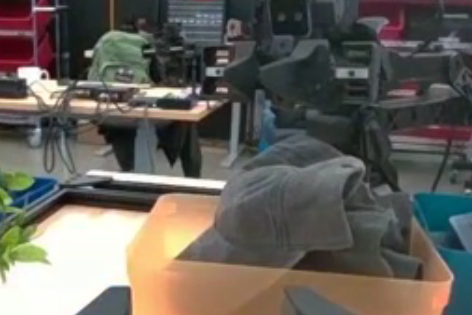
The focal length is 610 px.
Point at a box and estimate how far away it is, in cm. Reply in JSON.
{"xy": [206, 299], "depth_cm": 48.5}
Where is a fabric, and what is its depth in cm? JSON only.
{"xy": [305, 219], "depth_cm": 45.7}
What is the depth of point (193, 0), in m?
4.279
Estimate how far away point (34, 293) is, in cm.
56.6
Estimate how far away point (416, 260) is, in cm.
47.4
